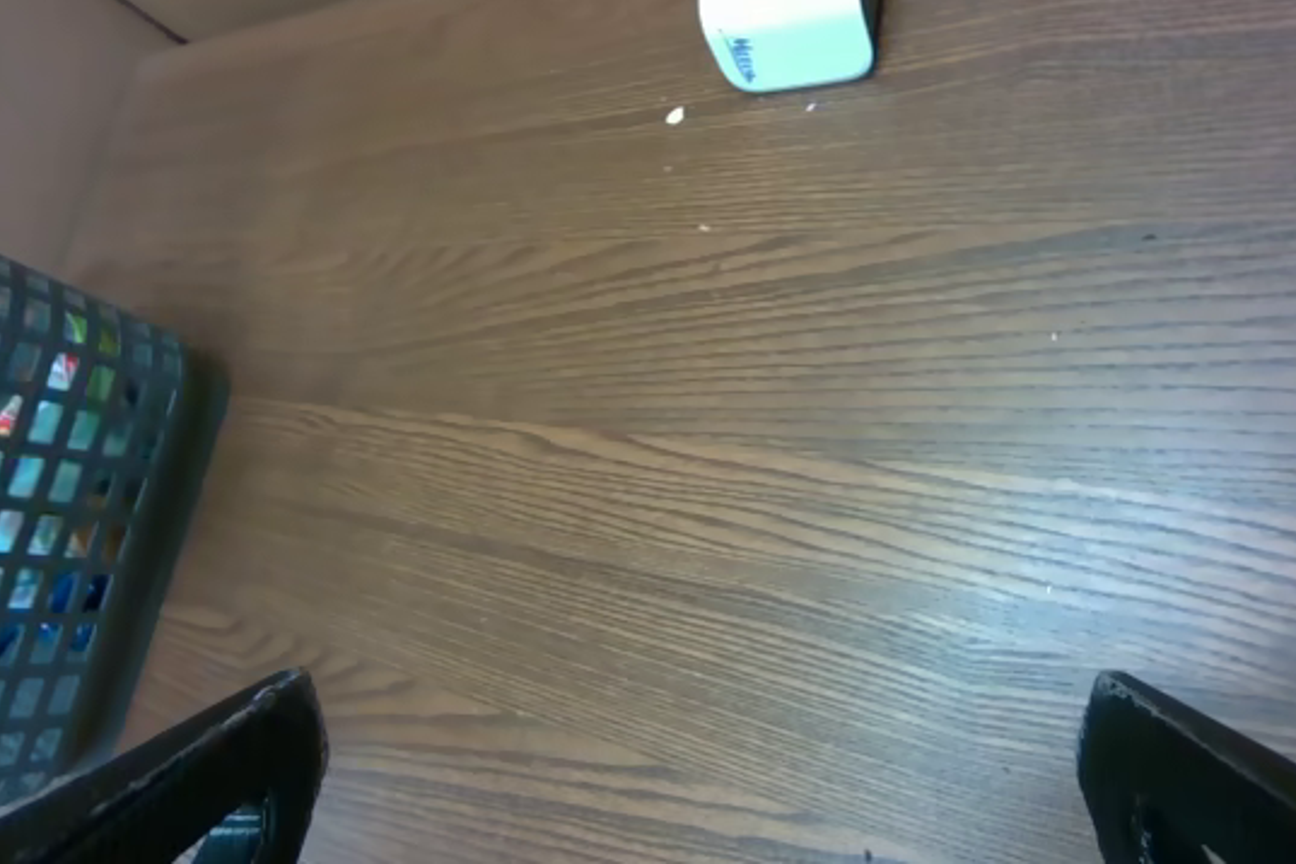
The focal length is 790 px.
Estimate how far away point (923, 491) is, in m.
0.363
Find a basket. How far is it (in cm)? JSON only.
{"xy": [32, 551], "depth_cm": 51.5}
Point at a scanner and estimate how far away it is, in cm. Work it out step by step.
Position in the image: (783, 34)
Endpoints: (708, 44), (877, 44)
Span in pixels = 877 - 708 = 169 px
True span ≈ 9.2 cm
Depth = focal length × true span / span in pixels = 790 × 9.2 / 169 = 43.0 cm
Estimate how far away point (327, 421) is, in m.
0.569
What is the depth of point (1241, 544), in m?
0.302
